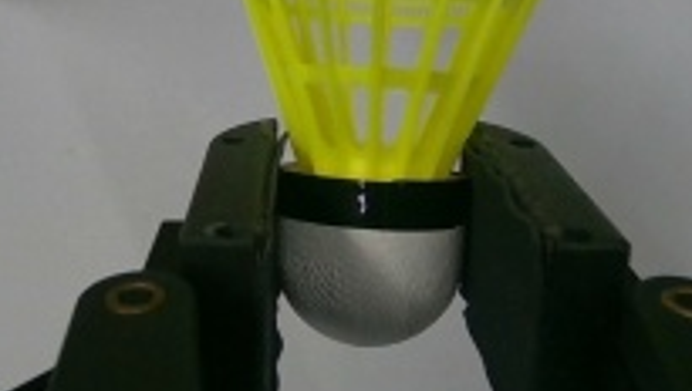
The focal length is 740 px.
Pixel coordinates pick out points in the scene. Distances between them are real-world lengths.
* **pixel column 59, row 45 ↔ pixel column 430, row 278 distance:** 8 inches
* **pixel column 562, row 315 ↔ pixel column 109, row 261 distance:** 7 inches
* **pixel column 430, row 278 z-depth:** 3 inches
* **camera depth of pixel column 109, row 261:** 9 inches
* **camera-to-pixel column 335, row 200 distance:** 3 inches
